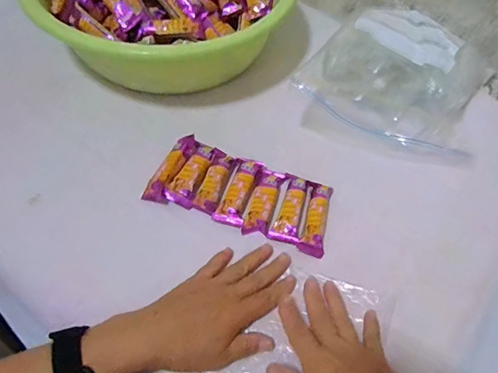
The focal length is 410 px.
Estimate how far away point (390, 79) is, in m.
0.494
